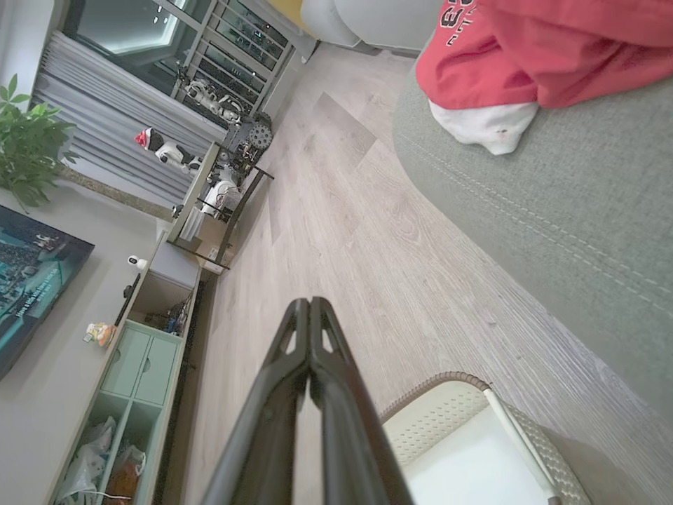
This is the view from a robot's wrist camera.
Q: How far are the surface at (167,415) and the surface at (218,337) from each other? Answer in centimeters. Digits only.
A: 48
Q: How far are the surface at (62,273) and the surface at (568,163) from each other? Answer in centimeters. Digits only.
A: 268
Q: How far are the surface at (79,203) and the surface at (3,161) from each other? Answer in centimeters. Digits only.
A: 58
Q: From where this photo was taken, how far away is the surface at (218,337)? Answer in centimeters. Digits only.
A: 195
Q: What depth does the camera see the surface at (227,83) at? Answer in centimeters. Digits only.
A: 356
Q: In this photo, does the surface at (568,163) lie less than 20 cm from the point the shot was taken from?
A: no
